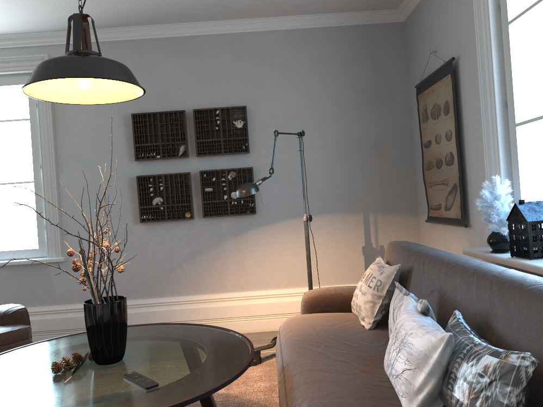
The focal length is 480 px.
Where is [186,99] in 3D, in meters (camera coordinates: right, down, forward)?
(-0.75, -0.92, 4.27)

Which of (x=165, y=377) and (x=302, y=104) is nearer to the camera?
(x=165, y=377)

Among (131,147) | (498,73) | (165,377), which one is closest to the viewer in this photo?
(165,377)

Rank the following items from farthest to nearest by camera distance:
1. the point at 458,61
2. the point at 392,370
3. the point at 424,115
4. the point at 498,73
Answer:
the point at 424,115 > the point at 458,61 > the point at 498,73 > the point at 392,370

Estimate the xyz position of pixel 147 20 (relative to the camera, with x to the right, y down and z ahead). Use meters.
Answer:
(-1.05, -1.55, 4.07)

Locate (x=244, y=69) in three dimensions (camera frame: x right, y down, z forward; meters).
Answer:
(-0.24, -1.19, 4.28)

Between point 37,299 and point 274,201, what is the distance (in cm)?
226

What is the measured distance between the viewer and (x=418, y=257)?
2.48m

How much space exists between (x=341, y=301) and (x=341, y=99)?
200 centimetres

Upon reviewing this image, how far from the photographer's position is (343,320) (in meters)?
2.73

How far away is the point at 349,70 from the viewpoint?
4287 millimetres

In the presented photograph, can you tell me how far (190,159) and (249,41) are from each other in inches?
46.4

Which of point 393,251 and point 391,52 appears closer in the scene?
point 393,251

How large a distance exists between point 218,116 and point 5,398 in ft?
9.63

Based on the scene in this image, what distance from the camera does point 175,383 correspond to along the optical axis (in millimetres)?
1792

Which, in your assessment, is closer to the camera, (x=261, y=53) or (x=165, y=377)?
(x=165, y=377)

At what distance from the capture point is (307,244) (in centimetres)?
349

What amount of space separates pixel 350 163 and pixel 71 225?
253 centimetres

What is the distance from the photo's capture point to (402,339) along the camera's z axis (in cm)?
165

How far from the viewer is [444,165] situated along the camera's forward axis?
11.5ft

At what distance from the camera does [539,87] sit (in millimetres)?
2400

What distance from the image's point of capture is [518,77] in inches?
102

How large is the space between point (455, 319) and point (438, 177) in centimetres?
216
